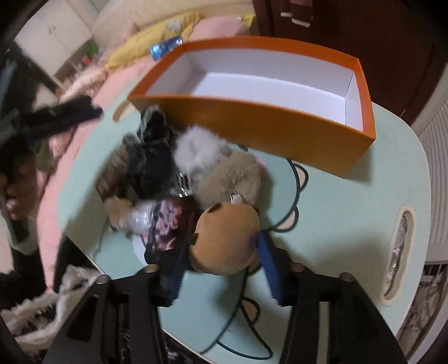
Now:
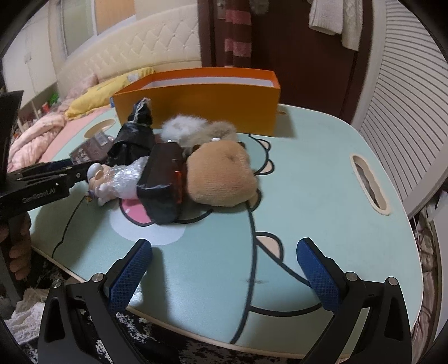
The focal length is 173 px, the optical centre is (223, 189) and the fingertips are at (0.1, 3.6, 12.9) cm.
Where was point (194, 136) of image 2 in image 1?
[205, 178]
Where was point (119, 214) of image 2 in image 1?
[141, 242]
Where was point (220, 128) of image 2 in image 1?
[236, 171]
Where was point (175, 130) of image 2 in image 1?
[189, 154]
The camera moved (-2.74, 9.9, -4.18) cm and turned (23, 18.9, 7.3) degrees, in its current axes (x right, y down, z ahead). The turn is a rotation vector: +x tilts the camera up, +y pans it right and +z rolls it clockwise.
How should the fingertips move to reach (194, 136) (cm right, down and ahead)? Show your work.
In image 1: (205, 178)
Lens distortion: small
With the camera's turn undone = (205, 178) rotated by (-23, -18.9, -7.3) degrees = (142, 260)
Shift in y = 260 - 136 = 124 px
Pixels from centre = 260 - 189 = 71 px
Depth = (focal length · move down - pixels from centre · move ahead) / shift = (173 · 9.9 - 71 · (-4.18)) / 124 = (1712.7 - (-296.78)) / 124 = 2009.48 / 124 = 16.2 cm
Right of the camera ≈ -2.8 cm
Down from the camera ≈ -5.2 cm
Offset = (right, down, depth) - fingertips = (-2.8, -5.2, 16.2) - (0.1, 3.6, 12.9) = (-2.9, -8.8, 3.3) cm
Between the fingers? no
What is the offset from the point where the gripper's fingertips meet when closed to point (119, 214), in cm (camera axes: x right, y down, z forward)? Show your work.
In image 1: (141, 242)
Lens distortion: large, but it mostly cancels out here
With the camera's turn undone = (141, 242) rotated by (-23, -18.9, -7.3) degrees = (27, 395)
Shift in y = 395 - 214 = 181 px
Pixels from centre = 395 - 189 = 206 px
Depth = (focal length · move down - pixels from centre · move ahead) / shift = (173 · 9.9 - 206 · (-4.18)) / 181 = (1712.7 - (-861.08)) / 181 = 2573.78 / 181 = 14.2 cm
Right of the camera ≈ -9.8 cm
Down from the camera ≈ 2.4 cm
Offset = (right, down, depth) - fingertips = (-9.8, 2.4, 14.2) - (0.1, 3.6, 12.9) = (-9.9, -1.2, 1.3) cm
Between the fingers? no
